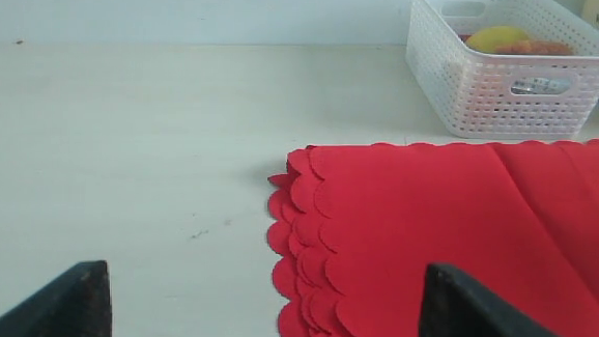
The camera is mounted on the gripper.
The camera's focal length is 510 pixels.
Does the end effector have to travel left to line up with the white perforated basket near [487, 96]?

No.

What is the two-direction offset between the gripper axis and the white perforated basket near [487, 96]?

To center the white perforated basket near [487, 96] on the tool axis, the gripper moves 20 cm to the right and 3 cm down.

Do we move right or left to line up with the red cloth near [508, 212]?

The red cloth near [508, 212] lies to the gripper's right.

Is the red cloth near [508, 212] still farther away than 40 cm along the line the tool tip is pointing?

No.

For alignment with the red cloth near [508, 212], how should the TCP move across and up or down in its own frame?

The alignment correction needed for the red cloth near [508, 212] in gripper coordinates is 18 cm to the right and 10 cm down.

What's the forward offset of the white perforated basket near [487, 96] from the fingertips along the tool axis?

The fingertips would come level with the white perforated basket near [487, 96] after a forward move of 35 cm.

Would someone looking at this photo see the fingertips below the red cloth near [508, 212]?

Yes.

